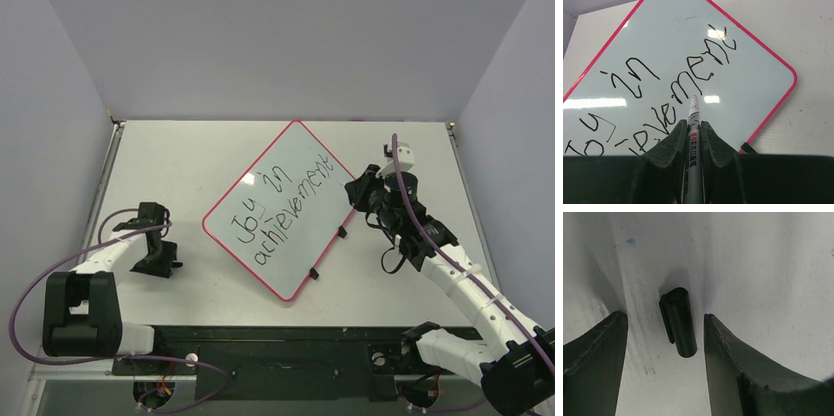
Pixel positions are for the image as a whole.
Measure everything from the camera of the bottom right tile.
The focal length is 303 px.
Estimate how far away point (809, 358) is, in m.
0.195
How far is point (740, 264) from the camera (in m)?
0.142
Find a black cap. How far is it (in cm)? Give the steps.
Position in the image: (679, 322)
Edges: (665, 325), (693, 320)
Apparent span = sqrt((693 - 665)^2 + (325 - 320)^2) = 28 px
Physical span: about 1.4 cm
Distance = focal length * physical span / apparent span = 303 * 1.4 / 28 = 15.2 cm
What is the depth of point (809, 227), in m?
0.135
